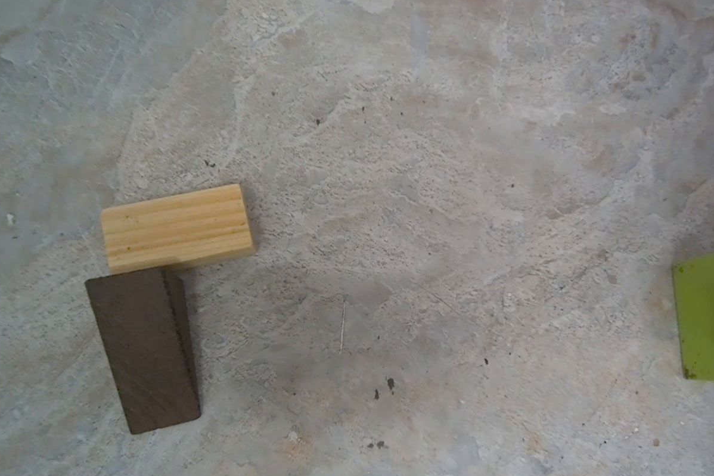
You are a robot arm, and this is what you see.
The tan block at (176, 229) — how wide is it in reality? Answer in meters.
0.030 m
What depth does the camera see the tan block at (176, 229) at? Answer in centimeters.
17.7 cm
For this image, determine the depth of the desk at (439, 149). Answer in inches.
8.6 in
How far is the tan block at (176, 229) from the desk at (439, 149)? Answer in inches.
5.4 in
